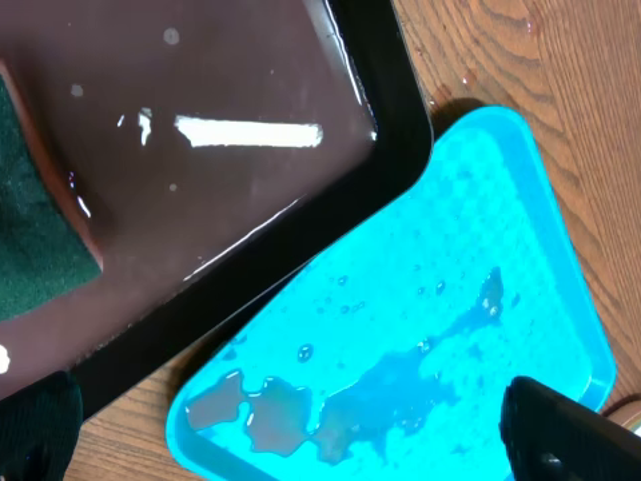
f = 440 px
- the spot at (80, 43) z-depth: 171 mm
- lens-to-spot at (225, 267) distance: 231 mm
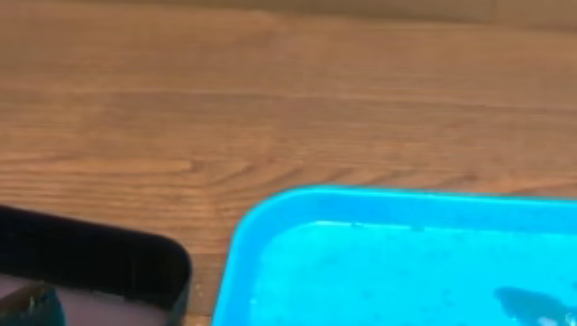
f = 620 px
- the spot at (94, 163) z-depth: 407 mm
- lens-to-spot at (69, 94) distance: 477 mm
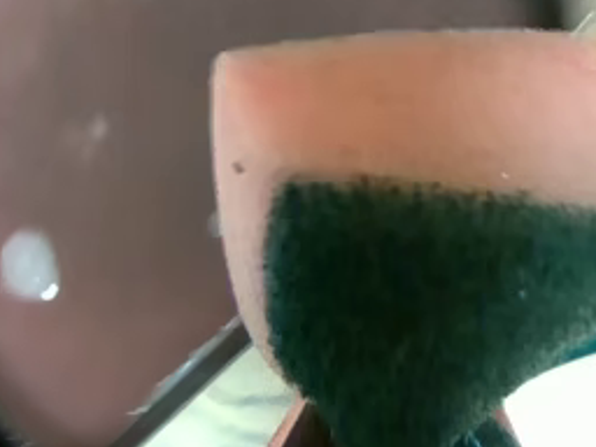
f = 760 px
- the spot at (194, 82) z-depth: 282 mm
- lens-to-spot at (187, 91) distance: 283 mm
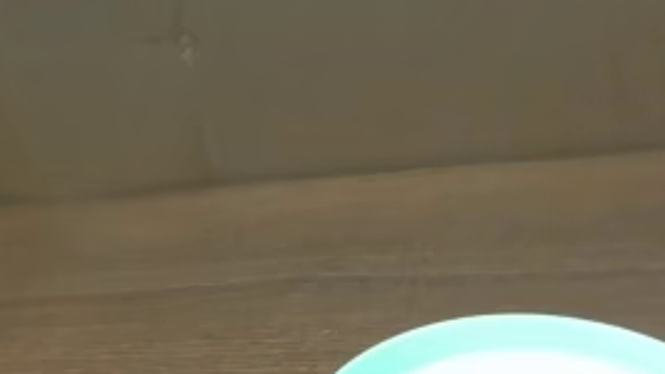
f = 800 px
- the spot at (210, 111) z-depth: 617 mm
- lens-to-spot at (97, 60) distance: 606 mm
